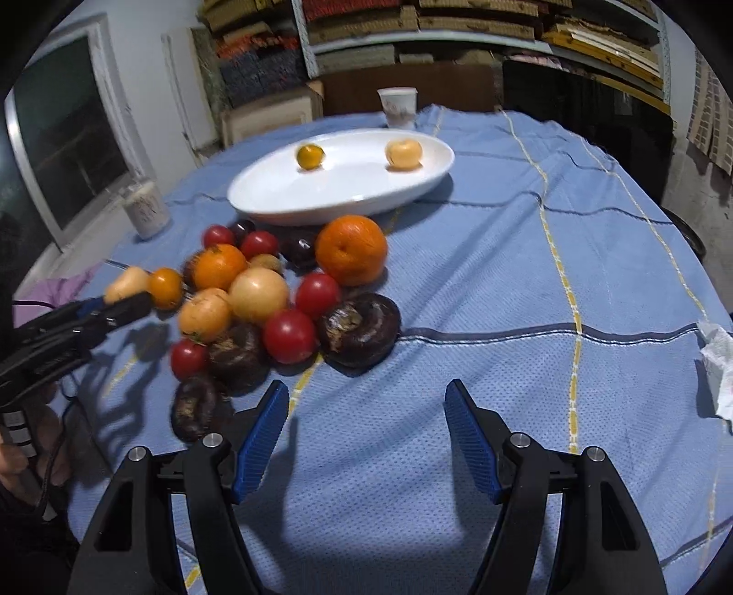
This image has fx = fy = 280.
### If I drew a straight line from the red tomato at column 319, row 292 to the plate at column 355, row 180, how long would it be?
19.6 cm

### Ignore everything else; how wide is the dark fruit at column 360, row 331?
4.6 cm

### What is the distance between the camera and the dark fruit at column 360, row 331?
14.6 cm

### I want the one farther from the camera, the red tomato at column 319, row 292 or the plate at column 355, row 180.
the plate

